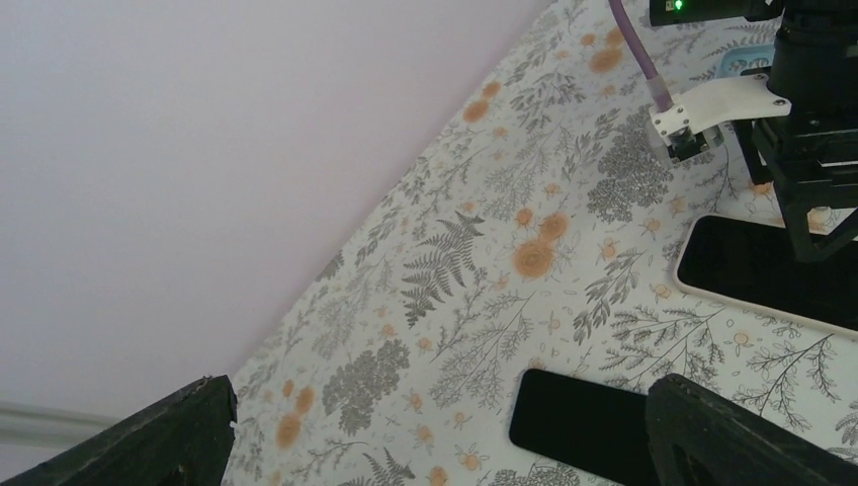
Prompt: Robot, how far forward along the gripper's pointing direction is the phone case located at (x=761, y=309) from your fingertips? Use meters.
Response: 0.215 meters in the pointing direction.

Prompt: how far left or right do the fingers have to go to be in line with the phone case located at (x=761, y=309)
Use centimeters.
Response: It's 25.2 centimeters to the right.

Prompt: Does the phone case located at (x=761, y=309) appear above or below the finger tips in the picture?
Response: The phone case located at (x=761, y=309) appears above the finger tips in the picture.

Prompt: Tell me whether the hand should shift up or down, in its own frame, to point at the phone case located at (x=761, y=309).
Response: Move down.

